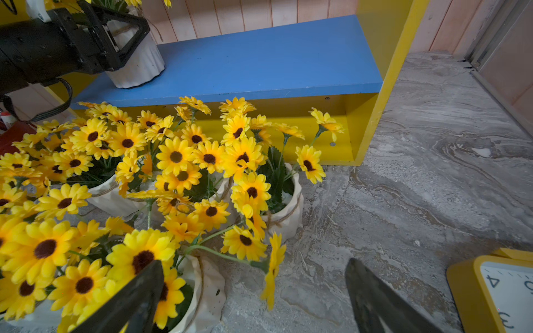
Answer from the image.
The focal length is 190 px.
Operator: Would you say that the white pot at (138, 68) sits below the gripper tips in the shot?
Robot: no
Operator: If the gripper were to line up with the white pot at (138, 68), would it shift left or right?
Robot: left
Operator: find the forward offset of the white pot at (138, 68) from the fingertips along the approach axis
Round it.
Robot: 28 cm
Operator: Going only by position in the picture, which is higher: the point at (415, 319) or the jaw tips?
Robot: the jaw tips
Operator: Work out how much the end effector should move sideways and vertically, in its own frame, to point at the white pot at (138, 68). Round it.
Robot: left by 20 cm, up by 8 cm
